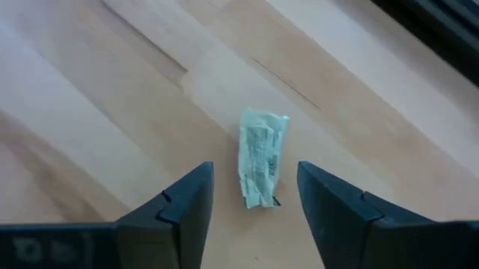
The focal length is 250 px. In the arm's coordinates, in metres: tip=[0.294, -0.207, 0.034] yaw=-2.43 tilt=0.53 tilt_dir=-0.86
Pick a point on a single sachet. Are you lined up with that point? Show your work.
Single sachet: pixel (262, 156)
Spot straight below the gripper: (255, 175)
Offset right in the image ~ 0.004 m
Offset up in the image ~ 0.011 m
Image right, in the arm's axes = (cos(yaw), sin(yaw)) = (cos(-2.43), sin(-2.43)) = (-0.757, -0.653)
Image up, in the arm's axes = (-sin(yaw), cos(yaw)) = (0.653, -0.757)
Move = offset right * image right + offset up * image up = 0.004 * (-0.757, -0.653) + 0.011 * (0.653, -0.757) = (0.004, -0.011) m
Target = tip + move = (0.294, -0.207) + (0.004, -0.011) = (0.298, -0.218) m
Length of the move = sqrt(0.004**2 + (-0.011)**2) = 0.012 m
Lined up (within 0.02 m)? 0.012 < 0.02, so yes
